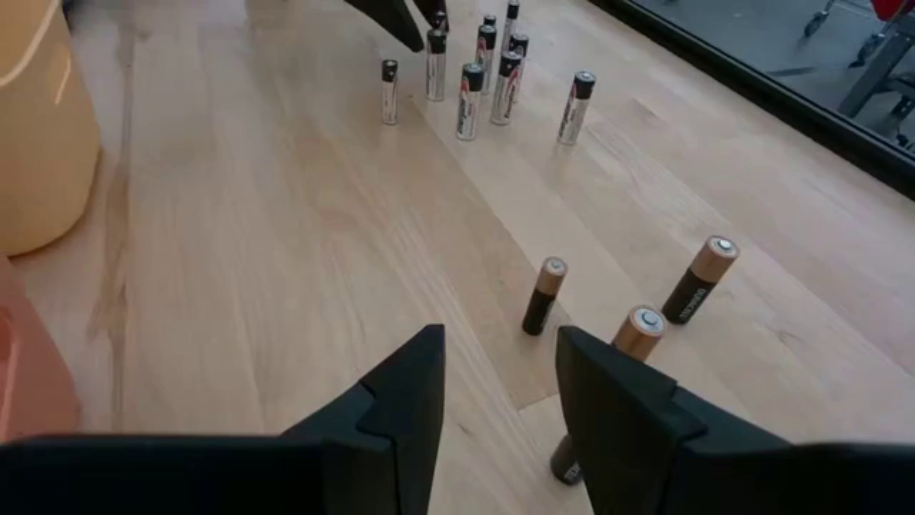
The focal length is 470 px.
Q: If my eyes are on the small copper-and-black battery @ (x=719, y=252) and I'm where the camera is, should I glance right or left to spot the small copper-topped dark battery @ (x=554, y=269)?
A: Left
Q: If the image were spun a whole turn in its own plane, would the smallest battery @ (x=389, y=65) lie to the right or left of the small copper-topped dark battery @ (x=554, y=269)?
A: Left
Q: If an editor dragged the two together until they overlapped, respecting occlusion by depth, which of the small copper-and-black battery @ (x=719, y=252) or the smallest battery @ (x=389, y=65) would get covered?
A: The smallest battery
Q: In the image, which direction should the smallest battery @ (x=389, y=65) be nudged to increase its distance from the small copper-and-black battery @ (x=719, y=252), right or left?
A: Left
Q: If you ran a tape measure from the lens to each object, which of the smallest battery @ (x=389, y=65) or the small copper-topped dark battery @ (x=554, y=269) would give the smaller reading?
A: The small copper-topped dark battery
